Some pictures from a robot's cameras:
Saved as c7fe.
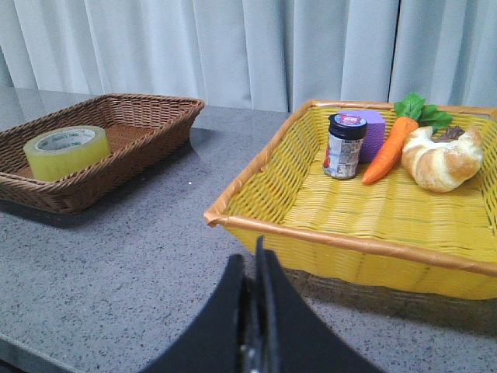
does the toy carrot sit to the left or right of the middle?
Right.
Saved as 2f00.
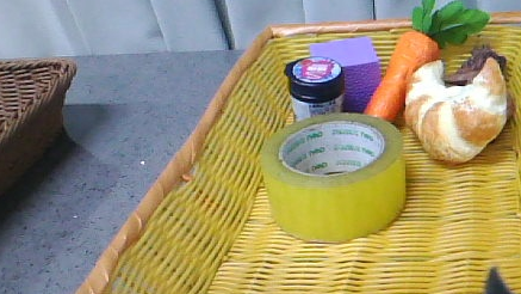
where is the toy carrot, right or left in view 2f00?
Right.
